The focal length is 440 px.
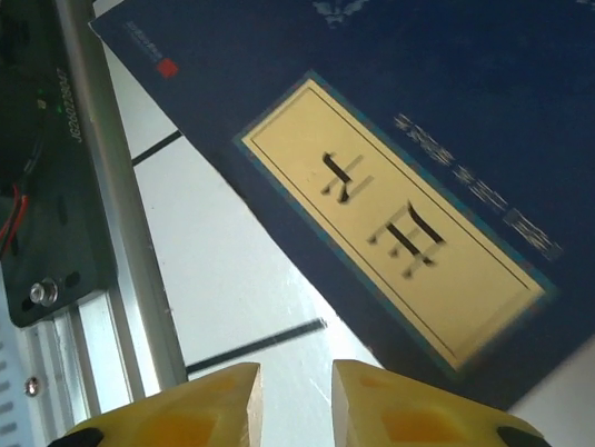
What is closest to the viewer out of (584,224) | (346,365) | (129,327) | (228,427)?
(228,427)

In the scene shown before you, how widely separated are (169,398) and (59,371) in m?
0.178

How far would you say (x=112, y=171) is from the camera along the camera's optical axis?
0.693 ft

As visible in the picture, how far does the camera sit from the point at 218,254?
0.182 metres

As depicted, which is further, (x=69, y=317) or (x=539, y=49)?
(x=69, y=317)

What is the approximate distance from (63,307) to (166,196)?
3.01 inches

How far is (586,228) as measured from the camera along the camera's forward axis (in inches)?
4.57

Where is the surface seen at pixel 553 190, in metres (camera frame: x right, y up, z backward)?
(0.070, 0.009, -0.120)

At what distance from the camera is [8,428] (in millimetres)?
231

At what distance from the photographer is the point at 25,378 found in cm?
22.7

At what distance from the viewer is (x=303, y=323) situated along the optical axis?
16.3 cm

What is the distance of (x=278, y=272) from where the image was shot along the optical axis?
0.169 meters

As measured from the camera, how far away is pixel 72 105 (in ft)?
0.736

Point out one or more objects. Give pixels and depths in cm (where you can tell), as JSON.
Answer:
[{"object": "dark blue book", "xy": [422, 118]}, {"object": "tiled table", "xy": [224, 235], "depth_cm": 18.2}]

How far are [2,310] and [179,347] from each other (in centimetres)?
12.6

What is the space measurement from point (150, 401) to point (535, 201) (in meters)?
0.109

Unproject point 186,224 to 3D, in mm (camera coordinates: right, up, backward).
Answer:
(-48, 0, -191)

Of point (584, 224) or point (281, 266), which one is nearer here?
point (584, 224)
